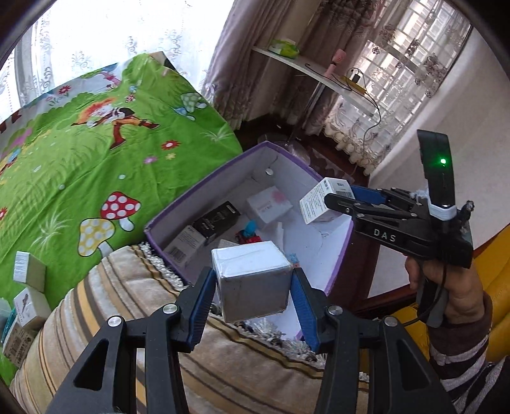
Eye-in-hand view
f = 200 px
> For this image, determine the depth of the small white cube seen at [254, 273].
Roughly 4.2 inches
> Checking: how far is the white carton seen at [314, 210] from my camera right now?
Roughly 9.7 inches
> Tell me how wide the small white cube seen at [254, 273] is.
Roughly 1.7 inches
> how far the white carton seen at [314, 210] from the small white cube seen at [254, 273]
Roughly 6.6 inches
